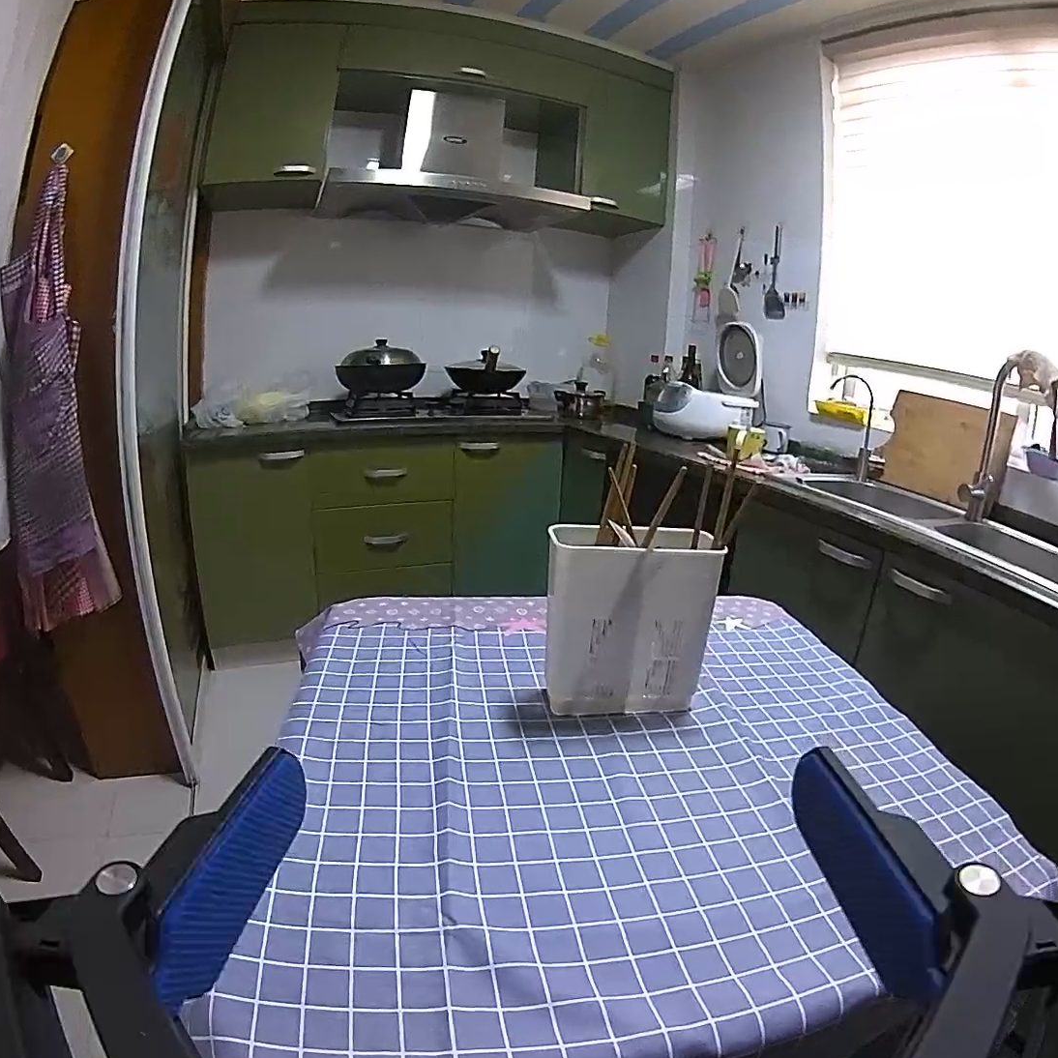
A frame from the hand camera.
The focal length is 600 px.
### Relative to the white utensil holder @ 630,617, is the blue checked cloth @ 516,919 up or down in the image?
down

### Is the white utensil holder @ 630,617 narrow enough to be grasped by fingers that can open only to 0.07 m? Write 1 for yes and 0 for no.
0

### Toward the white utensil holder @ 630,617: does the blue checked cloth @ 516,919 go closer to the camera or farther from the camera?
farther

